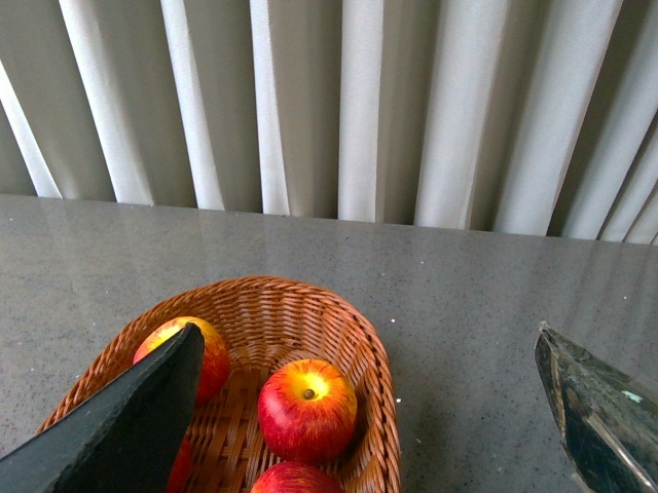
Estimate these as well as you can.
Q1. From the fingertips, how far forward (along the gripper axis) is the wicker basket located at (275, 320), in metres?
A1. 0.251 metres.

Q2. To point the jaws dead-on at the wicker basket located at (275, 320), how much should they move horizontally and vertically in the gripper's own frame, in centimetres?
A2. Left by 6.3 centimetres, down by 20.1 centimetres.

